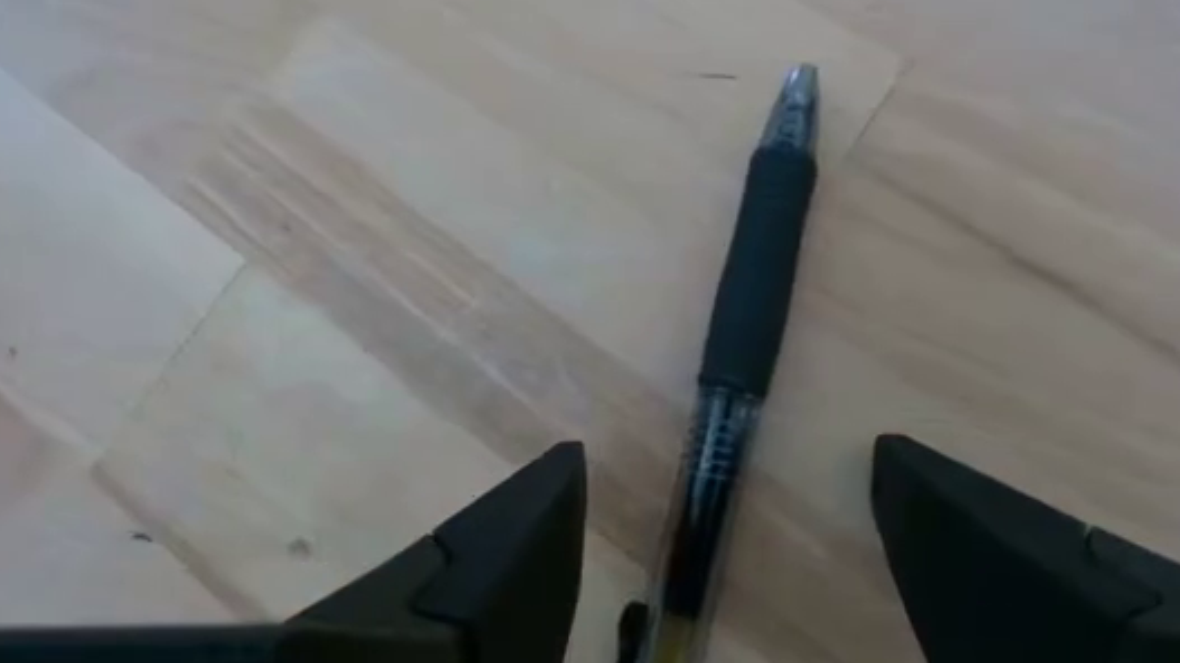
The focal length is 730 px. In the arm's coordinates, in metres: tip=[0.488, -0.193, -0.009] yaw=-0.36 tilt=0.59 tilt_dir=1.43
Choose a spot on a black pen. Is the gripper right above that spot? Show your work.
Black pen: pixel (733, 361)
Where the gripper would land: (727, 461)
Gap right in the picture ≈ 0.001 m
Gap up in the picture ≈ 0.013 m
Picture right, in the arm's axes = (cos(yaw), sin(yaw)) = (cos(-0.36), sin(-0.36)) = (0.936, -0.352)
Picture up, in the arm's axes = (-sin(yaw), cos(yaw)) = (0.352, 0.936)
Move = gap right × picture right + gap up × picture up = 0.001 × (0.936, -0.352) + 0.013 × (0.352, 0.936) = (0.006, 0.012) m
Target = tip + move = (0.488, -0.193) + (0.006, 0.012) = (0.494, -0.181) m
Distance to move = √(0.006² + 0.012²) = 0.013 m
Lined up (within 0.02 m)? 0.013 < 0.02, so yes
